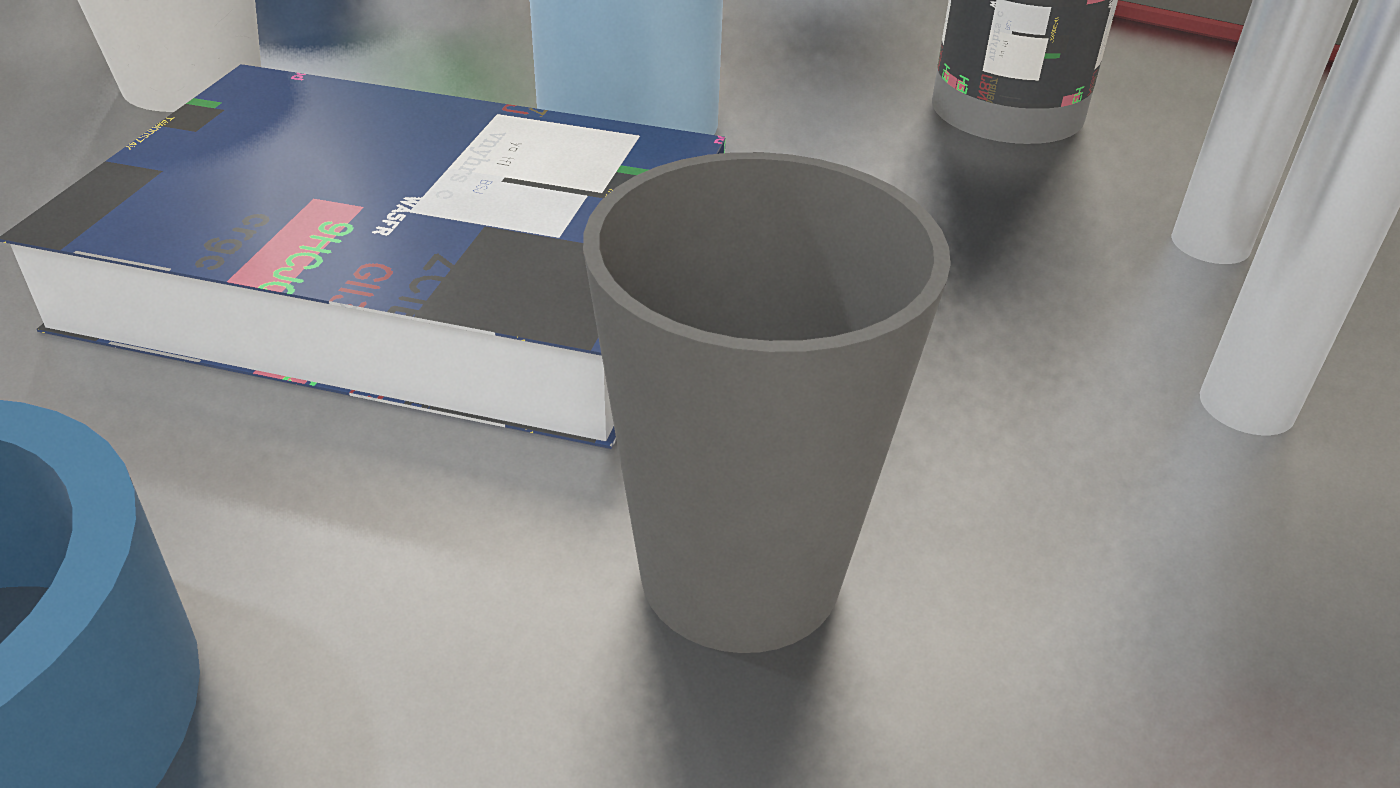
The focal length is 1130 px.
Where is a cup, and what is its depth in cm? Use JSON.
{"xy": [753, 417], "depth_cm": 19.9}
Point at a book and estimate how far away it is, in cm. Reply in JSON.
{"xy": [353, 245], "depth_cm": 31.9}
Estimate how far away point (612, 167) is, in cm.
35.7
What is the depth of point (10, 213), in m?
0.387
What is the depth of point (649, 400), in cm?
20.7
